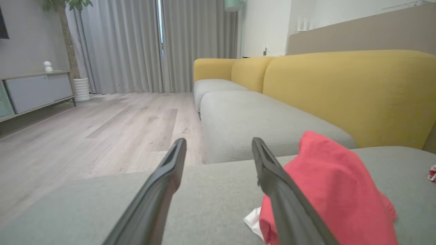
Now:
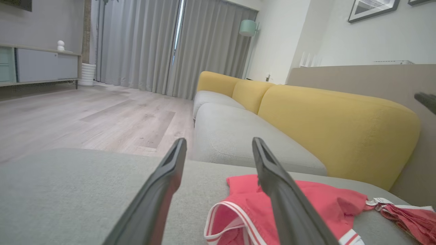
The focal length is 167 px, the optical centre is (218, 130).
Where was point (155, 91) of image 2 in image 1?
[152, 90]
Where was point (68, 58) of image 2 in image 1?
[59, 77]
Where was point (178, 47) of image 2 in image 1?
[165, 40]
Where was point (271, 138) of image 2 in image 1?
[287, 117]
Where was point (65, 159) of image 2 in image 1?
[76, 199]
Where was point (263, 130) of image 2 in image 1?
[275, 109]
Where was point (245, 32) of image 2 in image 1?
[231, 7]
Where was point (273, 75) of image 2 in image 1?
[270, 47]
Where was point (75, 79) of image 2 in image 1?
[72, 97]
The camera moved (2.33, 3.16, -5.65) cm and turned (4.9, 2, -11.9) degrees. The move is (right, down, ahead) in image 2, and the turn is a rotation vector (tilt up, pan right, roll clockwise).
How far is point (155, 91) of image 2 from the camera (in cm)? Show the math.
Same point in image 1: (152, 90)
Lens distortion: small
Corrected for the turn = (152, 90) rotated by (-4.9, -2, 11.9) degrees = (155, 91)
Disparity in x = 155 − 155 = 0 px, too small to triangulate
Depth ≈ 348.5 cm
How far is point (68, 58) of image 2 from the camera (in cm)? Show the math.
Same point in image 1: (59, 77)
Lens distortion: too large to triangulate
Depth ≈ 203.8 cm
